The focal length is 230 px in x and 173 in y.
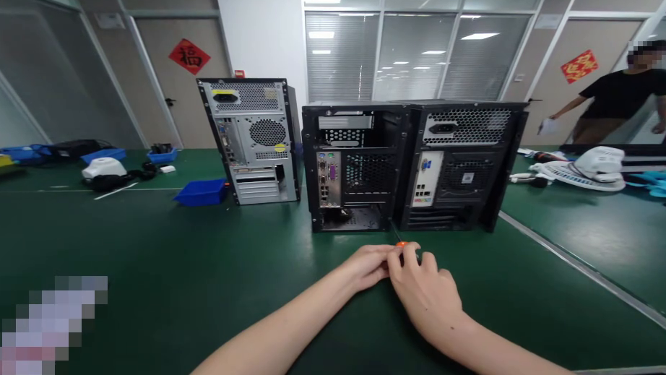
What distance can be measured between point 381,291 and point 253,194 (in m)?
0.45

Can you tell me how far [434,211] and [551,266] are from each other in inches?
9.00

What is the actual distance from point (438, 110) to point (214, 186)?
1.999 feet

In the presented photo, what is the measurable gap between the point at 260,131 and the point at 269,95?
10.5 centimetres

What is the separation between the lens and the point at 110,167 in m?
0.87

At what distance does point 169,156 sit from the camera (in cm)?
110.0

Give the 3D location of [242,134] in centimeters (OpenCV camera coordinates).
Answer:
(-21.6, -16.7, 52.8)

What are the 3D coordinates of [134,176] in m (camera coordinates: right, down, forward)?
(-0.774, -0.058, 0.869)

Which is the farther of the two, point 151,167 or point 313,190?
point 151,167

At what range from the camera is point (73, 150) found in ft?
3.59

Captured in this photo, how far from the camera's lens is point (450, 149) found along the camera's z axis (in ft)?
1.34

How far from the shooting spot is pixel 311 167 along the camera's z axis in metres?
0.41

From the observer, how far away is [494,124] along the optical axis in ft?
1.25

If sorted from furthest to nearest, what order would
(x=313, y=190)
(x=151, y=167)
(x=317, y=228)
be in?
1. (x=151, y=167)
2. (x=317, y=228)
3. (x=313, y=190)

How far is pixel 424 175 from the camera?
438 millimetres

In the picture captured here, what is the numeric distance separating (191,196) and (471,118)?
697mm

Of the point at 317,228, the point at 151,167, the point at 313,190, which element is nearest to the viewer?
the point at 313,190

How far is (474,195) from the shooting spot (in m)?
0.47

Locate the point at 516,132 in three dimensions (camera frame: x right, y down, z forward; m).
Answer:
(0.311, -0.124, 0.384)

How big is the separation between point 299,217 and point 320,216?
15.1 cm

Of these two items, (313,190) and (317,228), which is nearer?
(313,190)

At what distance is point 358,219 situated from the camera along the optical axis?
1.892 ft
